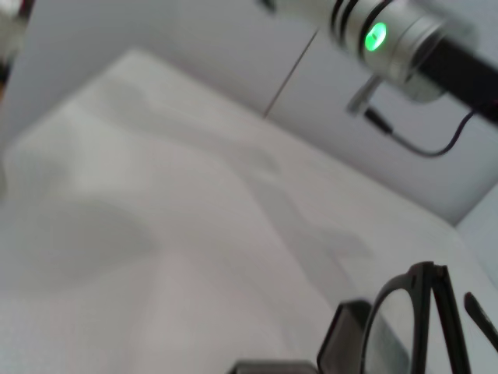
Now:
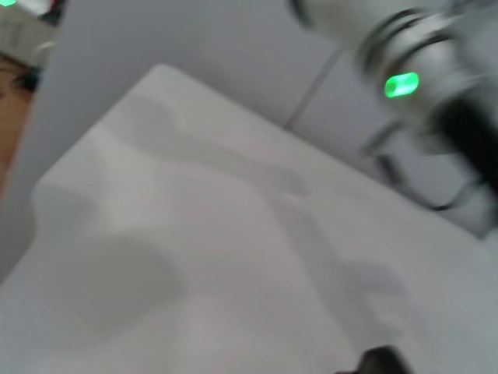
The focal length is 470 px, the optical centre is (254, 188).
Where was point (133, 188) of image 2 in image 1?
[106, 159]
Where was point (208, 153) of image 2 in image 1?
[184, 132]
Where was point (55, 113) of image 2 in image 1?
[30, 99]
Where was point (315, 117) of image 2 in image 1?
[292, 104]
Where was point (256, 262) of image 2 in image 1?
[231, 234]
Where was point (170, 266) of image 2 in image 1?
[143, 232]
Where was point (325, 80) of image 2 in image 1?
[302, 67]
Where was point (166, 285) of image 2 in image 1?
[138, 249]
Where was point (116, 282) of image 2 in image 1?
[87, 243]
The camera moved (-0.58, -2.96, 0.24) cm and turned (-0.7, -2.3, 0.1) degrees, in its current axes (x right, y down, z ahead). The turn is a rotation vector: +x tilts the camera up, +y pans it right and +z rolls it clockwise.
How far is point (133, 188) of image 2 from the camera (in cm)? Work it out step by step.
Same point in image 1: (106, 159)
Lens distortion: small
Corrected for the turn = (106, 159) rotated by (0.7, 2.3, -0.1) degrees = (126, 154)
Parallax in y = 154 - 188 = -34 px
Pixels from centre = 154 - 188 = -34 px
Depth = (focal length * move down - pixels from centre * move ahead) / parallax = (470 * (-2.96) - (-34) * 0.24) / (-34) = (-1391.2 - (-8.16)) / (-34) = -1383.04 / (-34) = 40.7 cm
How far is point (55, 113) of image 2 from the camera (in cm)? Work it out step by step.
Same point in image 1: (30, 99)
Lens distortion: small
Corrected for the turn = (30, 99) rotated by (0.7, 2.3, -0.1) degrees = (52, 95)
Parallax in y = 95 - 113 = -18 px
Pixels from centre = 95 - 188 = -93 px
Depth = (focal length * move down - pixels from centre * move ahead) / parallax = (470 * (-2.96) - (-93) * 0.24) / (-18) = (-1391.2 - (-22.32)) / (-18) = -1368.88 / (-18) = 76.0 cm
